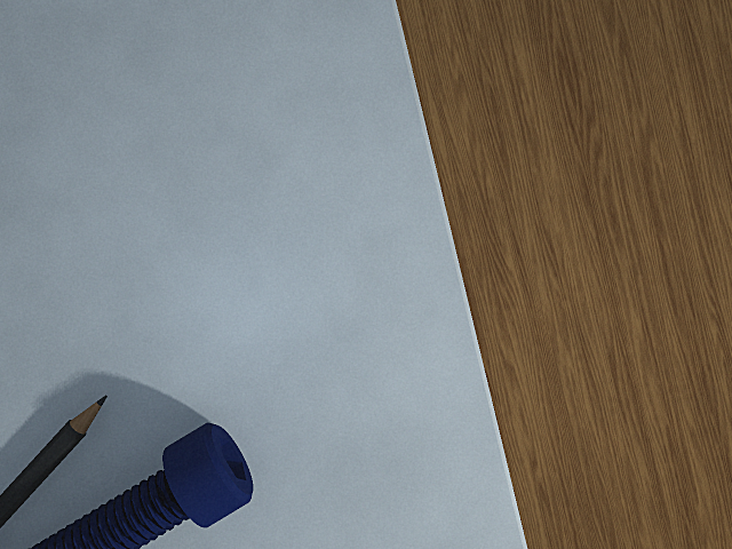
Operator: Camera distance of the pencil near (29, 479), in inches? No need to be exact.
Robot: 9 inches.
Operator: Quick one: depth of the surface at (173, 0), in inches? No need to be exact.
Robot: 9 inches.
Operator: The surface at (595, 81) farther than the surface at (197, 326) by, in inches? No need to be exact.
Robot: 29 inches.
Operator: Quick one: the surface at (522, 453) or the surface at (230, 209), which is farther out from the camera?
Robot: The surface at (522, 453).
Operator: If you stretched a string from the pencil near (29, 479) straight to the surface at (595, 81), how long would it be, in inches? No need to be exact.
Robot: 37 inches.
Operator: What's the distance from my viewpoint to the surface at (111, 492), in inches? No need to be exact.
Robot: 9 inches.
Operator: So how far away from us is the surface at (468, 165) in this picture, in inches? No need to be exact.
Robot: 37 inches.
